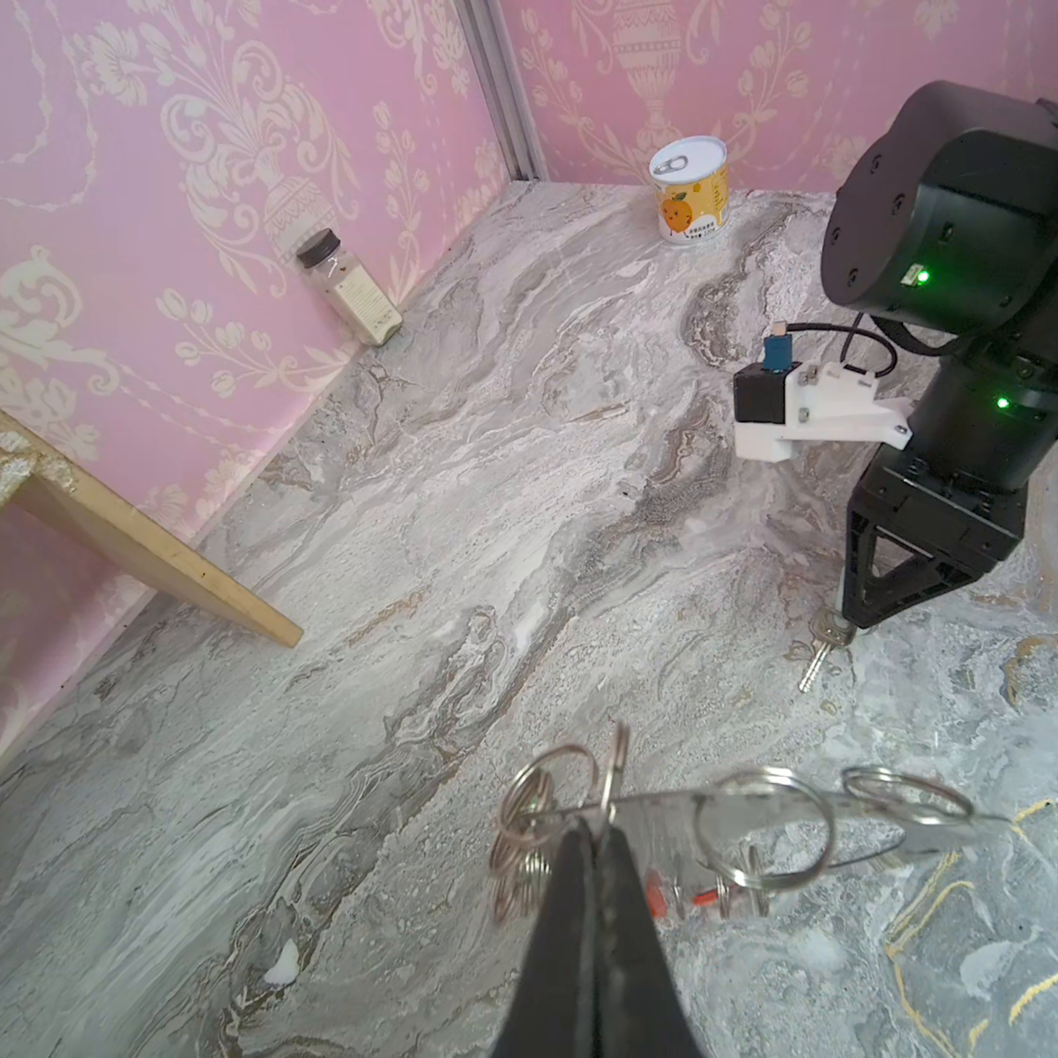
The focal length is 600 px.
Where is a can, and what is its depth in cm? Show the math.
Location: (688, 167)
Edge pixels: (658, 192), (728, 185)
Apparent size = √((728 - 658)² + (192 - 185)²) = 70 px
True size ≈ 6.8 cm
Depth = focal length · true size / apparent size = 600 · 6.8 / 70 = 58.3 cm
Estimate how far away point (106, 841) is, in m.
0.405
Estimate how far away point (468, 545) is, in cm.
46.7
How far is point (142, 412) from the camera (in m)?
0.513
